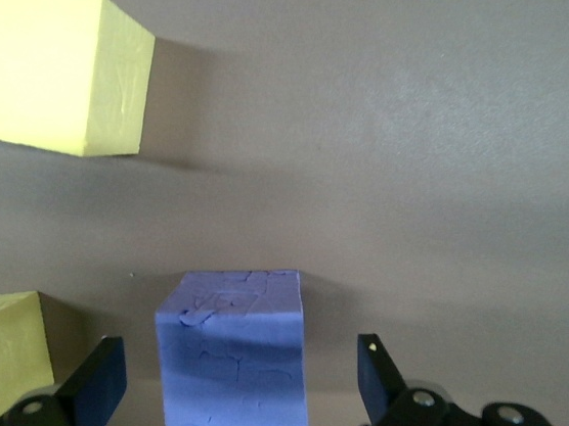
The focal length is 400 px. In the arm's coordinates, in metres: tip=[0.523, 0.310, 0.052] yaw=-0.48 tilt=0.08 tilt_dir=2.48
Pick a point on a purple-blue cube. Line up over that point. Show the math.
Purple-blue cube: pixel (232, 348)
Going straight down, the gripper lands at: (242, 340)
Error right in the image ~ -0.003 m
Error up in the image ~ 0.000 m
Image right, in the arm's axes = (cos(yaw), sin(yaw)) = (cos(-0.48), sin(-0.48)) = (0.887, -0.462)
Image up, in the arm's axes = (-sin(yaw), cos(yaw)) = (0.462, 0.887)
Move = error right * image right + error up * image up = -0.003 * (0.887, -0.462) + 0.000 * (0.462, 0.887) = (-0.003, 0.001) m
Target = tip + move = (0.523, 0.310) + (-0.003, 0.001) = (0.520, 0.311) m
Distance to move = sqrt((-0.003)**2 + 0.001**2) = 0.003 m
Already lined up (within 0.02 m)? 0.003 < 0.02, so yes
